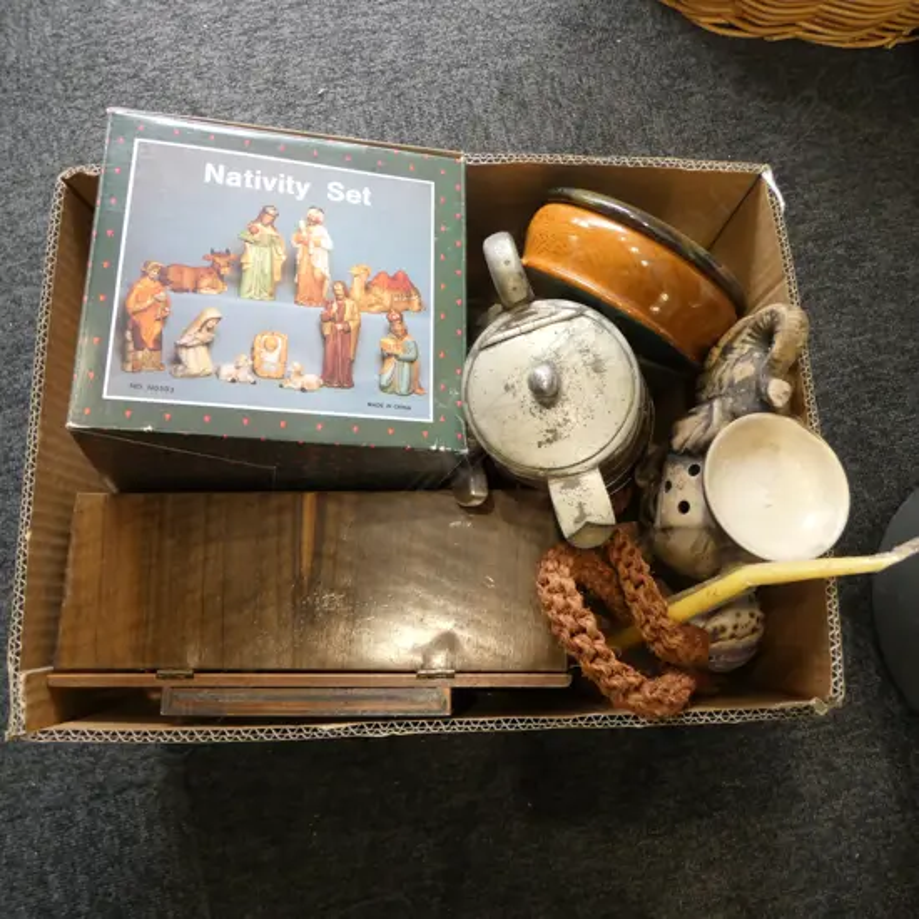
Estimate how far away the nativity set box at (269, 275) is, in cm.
52.4
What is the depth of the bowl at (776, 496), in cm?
47.2
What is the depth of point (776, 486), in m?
0.455
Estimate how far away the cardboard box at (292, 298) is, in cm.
52.4
